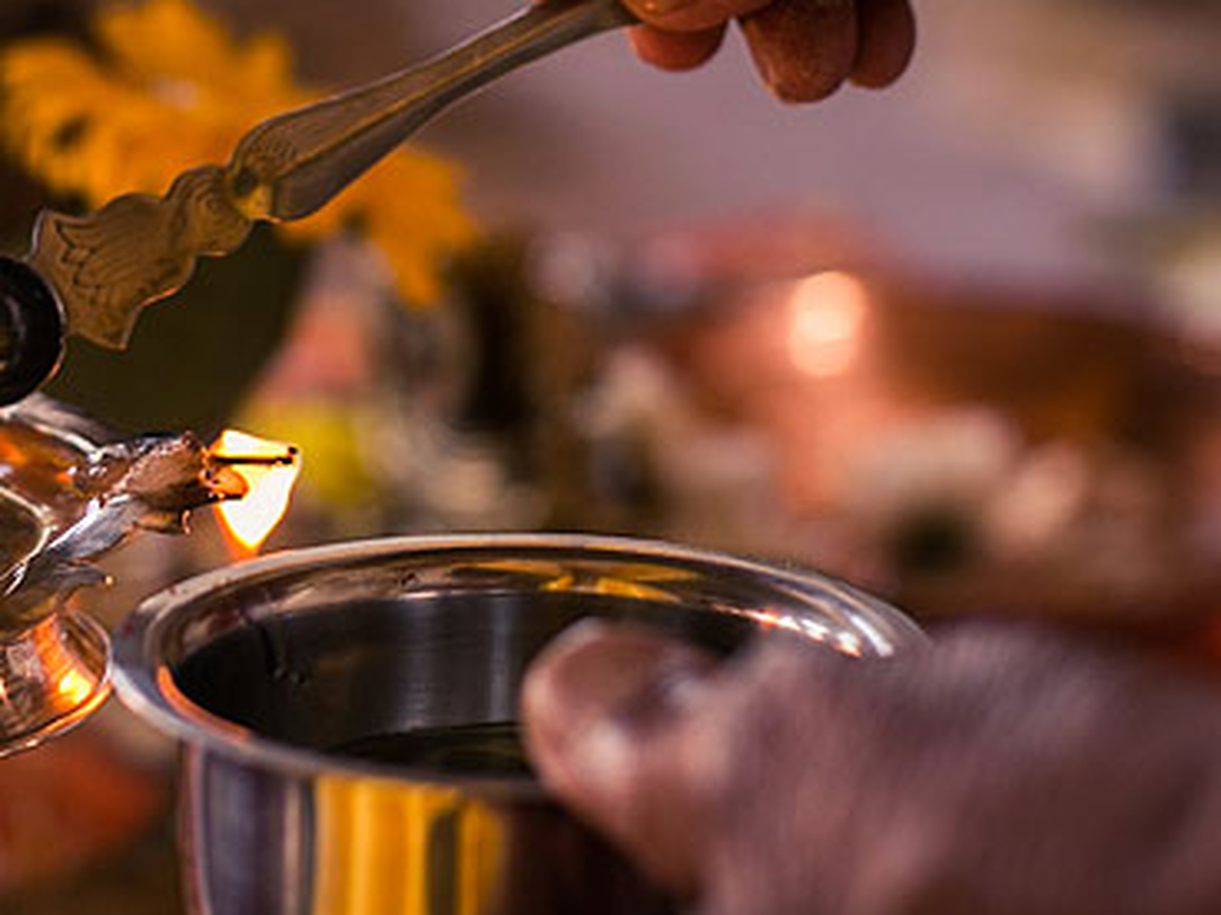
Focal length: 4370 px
Looking through the camera, the copper bowl at pixel column 970, row 442 is about 98.8 cm away.
From the lens, the brass spoon is about 62.2 cm away.
The distance separating the brass spoon at pixel column 283, row 170 and the copper bowl at pixel column 970, row 442 is roughly 39.7 cm.
The distance between the camera and the stainless steel bowl at pixel column 419, row 767 comes out to 58.9 cm.
